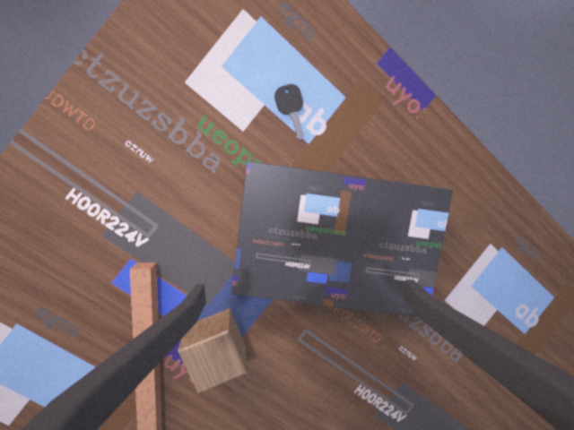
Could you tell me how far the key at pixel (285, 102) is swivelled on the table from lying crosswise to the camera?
73°

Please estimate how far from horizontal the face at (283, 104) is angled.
1°

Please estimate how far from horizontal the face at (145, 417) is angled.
0°

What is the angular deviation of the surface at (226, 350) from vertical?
90°

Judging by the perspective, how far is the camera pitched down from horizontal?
78°

